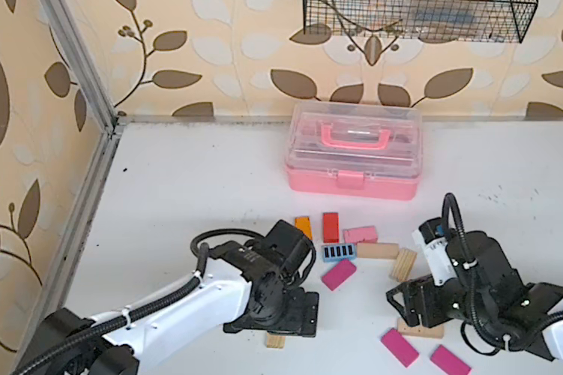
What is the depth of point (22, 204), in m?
0.96
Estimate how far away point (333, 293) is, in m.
0.97
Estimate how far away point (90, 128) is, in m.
1.21
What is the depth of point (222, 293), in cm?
57.9
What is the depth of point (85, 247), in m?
1.04
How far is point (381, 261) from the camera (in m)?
1.00
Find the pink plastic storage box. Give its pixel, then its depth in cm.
(360, 150), 101.6 cm
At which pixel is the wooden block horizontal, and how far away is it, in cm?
(373, 249), 101.6 cm
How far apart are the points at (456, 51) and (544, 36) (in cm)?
17.2
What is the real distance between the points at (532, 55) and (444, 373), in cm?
65.8
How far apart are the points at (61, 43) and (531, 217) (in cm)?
97.8
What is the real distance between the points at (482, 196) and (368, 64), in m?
0.36
